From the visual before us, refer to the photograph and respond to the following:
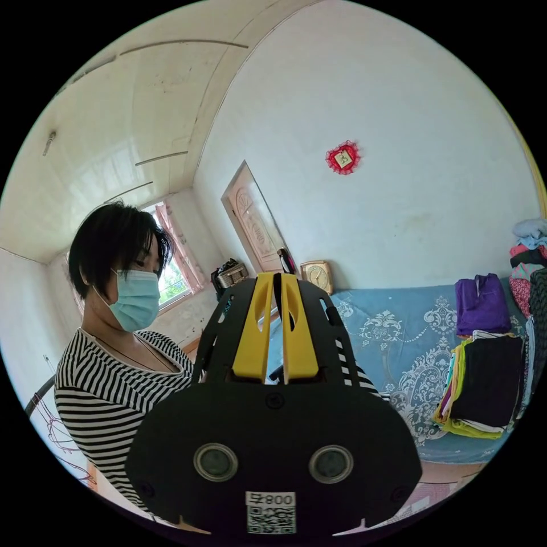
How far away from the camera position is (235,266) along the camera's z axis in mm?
2995

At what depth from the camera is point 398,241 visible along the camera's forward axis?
982mm

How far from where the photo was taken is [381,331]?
0.86m

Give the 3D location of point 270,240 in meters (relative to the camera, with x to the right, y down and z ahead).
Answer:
(-0.076, -0.523, 2.230)

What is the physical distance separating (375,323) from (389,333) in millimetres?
145

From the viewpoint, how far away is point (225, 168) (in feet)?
6.94

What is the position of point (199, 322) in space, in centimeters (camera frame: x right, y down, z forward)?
(-175.6, 103.4, 334.3)

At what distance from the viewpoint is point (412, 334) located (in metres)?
0.68

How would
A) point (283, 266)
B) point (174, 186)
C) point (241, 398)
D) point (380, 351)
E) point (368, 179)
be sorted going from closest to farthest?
point (241, 398) < point (380, 351) < point (368, 179) < point (283, 266) < point (174, 186)

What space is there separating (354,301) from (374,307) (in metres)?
0.23

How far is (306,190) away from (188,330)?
3.56 meters

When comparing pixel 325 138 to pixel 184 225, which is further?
pixel 184 225

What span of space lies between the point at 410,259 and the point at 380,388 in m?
0.95

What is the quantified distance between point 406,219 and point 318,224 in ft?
2.65

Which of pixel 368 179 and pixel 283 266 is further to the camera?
pixel 283 266

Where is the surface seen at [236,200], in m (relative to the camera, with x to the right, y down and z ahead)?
(-0.661, -1.272, 2.456)

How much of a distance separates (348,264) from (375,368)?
1.01 meters

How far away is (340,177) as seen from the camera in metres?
1.08

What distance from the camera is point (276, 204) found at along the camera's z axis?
176.6 cm

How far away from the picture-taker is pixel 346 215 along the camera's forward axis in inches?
48.13

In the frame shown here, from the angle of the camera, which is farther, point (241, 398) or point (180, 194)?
point (180, 194)

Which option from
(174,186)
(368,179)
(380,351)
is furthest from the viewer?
(174,186)

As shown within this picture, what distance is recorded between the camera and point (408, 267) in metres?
1.00
